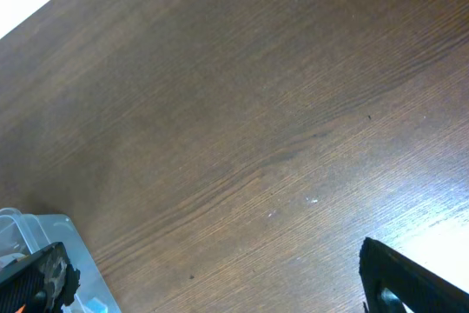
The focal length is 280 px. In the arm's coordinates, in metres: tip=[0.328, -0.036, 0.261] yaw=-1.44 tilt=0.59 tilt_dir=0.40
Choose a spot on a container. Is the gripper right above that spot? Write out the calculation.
Container: at (13, 231)
Where the gripper would land: (242, 212)
Offset right in the image ≈ -0.263 m
Offset up in the image ≈ -0.023 m
Image right, in the arm's axes = (cos(yaw), sin(yaw)) = (cos(-1.44), sin(-1.44)) = (0.130, -0.991)
Image up, in the arm's axes = (-sin(yaw), cos(yaw)) = (0.991, 0.130)
Move = offset right × image right + offset up × image up = -0.263 × (0.130, -0.991) + (-0.023) × (0.991, 0.130) = (-0.057, 0.258) m
New position = tip + move = (0.328, -0.036) + (-0.057, 0.258) = (0.271, 0.222) m
Length of the move = √((-0.057)² + 0.258²) = 0.264 m
Lined up (within 0.02 m)? 0.264 ≥ 0.02, so no
